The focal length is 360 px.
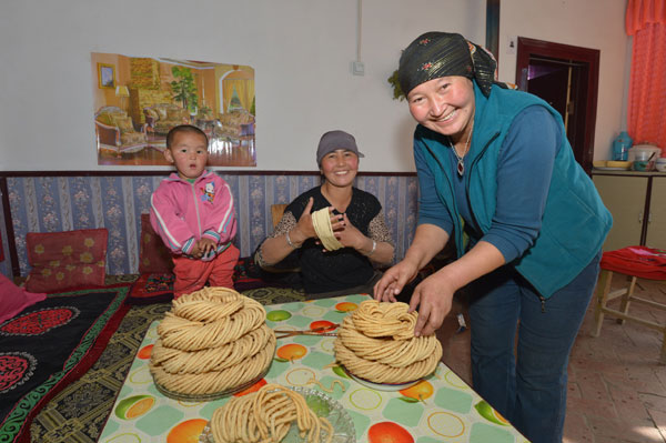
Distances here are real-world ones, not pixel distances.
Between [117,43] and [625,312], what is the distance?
180 inches

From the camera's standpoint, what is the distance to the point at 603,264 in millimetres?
2652

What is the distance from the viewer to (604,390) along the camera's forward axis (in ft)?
6.88

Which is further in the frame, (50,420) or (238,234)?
(238,234)

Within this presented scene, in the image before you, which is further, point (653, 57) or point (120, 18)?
point (653, 57)

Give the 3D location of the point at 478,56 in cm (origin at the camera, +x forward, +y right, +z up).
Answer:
(102, 42, 47)

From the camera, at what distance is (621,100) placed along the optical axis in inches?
184

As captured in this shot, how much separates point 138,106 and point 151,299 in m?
1.60

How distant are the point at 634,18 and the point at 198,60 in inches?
205

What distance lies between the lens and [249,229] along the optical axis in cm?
334

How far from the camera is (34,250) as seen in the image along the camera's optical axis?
265 centimetres

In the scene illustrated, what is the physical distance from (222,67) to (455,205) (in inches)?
103

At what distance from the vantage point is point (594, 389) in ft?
6.91

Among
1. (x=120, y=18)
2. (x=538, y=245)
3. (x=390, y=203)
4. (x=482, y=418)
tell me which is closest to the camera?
(x=482, y=418)

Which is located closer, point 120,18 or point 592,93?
point 120,18

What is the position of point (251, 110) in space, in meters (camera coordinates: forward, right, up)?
(3.21, -0.73, 1.00)

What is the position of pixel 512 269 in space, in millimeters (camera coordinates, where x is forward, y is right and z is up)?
(1270, 636, -169)

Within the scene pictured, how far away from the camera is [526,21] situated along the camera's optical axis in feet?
13.3

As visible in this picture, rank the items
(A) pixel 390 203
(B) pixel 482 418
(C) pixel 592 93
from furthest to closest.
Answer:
(C) pixel 592 93 → (A) pixel 390 203 → (B) pixel 482 418

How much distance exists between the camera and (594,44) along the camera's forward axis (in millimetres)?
4426

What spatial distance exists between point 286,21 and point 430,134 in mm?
2561

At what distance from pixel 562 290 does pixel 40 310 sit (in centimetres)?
273

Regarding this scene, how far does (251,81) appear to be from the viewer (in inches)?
125
